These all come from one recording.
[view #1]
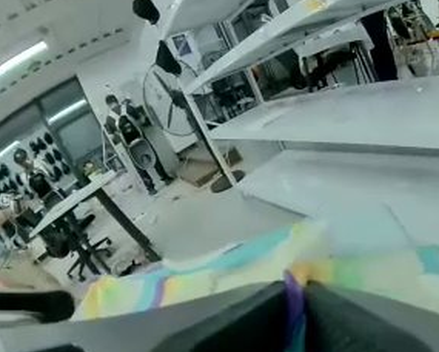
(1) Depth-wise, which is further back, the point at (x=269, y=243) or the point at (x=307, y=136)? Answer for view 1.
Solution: The point at (x=307, y=136).
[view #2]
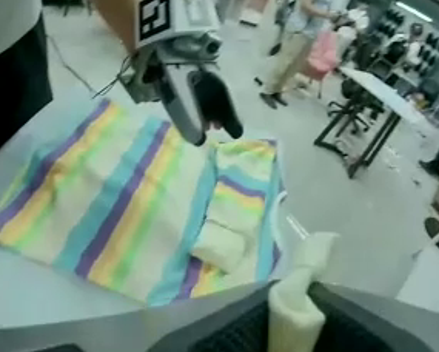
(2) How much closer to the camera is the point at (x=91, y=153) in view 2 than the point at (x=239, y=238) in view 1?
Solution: 43.5 in.
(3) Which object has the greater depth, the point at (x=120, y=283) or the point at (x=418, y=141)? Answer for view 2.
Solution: The point at (x=418, y=141).
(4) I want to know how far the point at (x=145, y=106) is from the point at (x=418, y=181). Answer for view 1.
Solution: Around 178.9 in.
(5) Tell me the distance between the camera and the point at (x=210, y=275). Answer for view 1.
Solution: Around 11.7 in.
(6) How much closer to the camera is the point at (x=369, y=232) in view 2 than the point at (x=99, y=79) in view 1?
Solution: 111.3 in.
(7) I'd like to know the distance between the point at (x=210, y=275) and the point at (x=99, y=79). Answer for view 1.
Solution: Around 194.3 in.
